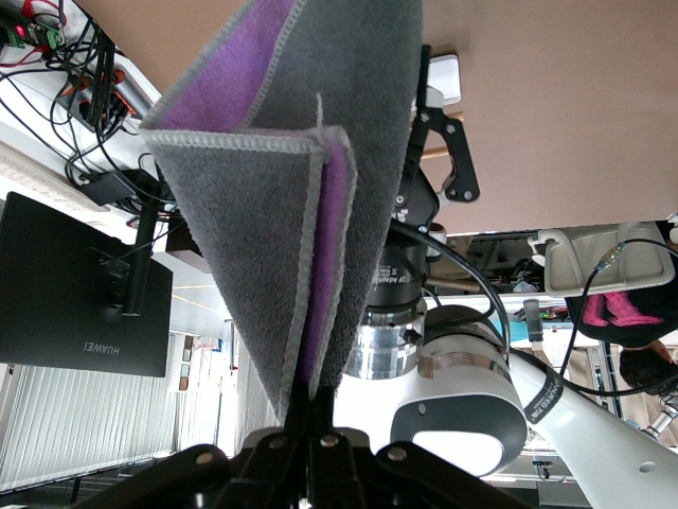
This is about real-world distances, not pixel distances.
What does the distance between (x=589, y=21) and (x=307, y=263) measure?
601mm

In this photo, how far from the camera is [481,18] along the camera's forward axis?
537 mm

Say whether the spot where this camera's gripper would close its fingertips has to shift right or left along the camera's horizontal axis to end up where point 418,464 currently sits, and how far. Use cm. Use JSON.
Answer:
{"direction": "right", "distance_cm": 3.0}

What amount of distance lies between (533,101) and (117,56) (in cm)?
67.2

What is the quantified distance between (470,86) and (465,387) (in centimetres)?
50.7

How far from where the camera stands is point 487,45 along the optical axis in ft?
1.889

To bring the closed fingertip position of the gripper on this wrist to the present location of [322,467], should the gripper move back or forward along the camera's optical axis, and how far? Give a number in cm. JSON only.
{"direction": "back", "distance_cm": 6.1}

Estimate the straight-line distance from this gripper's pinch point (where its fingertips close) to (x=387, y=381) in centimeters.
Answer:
18.4

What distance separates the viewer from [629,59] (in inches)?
23.11

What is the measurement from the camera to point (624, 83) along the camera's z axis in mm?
629

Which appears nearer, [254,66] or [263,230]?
[263,230]

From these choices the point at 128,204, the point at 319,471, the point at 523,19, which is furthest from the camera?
the point at 128,204

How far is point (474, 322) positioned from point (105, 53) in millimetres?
641

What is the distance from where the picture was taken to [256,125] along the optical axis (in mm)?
165

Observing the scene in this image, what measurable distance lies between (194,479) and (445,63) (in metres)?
0.627

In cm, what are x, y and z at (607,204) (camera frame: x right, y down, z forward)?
(65.3, -12.8, 99.8)

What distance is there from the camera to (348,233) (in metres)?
0.155

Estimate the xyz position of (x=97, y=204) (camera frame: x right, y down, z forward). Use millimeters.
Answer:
(-608, -130, 1014)

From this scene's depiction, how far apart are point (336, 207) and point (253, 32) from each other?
0.289 feet

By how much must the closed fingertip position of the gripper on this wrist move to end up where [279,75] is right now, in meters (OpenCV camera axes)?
(-0.015, -0.135, 0.006)

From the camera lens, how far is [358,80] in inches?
6.68

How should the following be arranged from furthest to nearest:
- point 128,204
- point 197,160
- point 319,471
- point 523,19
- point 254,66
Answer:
point 128,204 → point 523,19 → point 254,66 → point 197,160 → point 319,471

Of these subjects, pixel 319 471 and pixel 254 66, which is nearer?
pixel 319 471

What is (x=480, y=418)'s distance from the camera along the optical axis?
0.326 meters

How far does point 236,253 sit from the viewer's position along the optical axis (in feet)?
0.487

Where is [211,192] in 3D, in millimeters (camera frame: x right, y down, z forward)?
(-46, -22, 144)

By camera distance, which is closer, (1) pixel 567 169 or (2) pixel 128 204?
(1) pixel 567 169
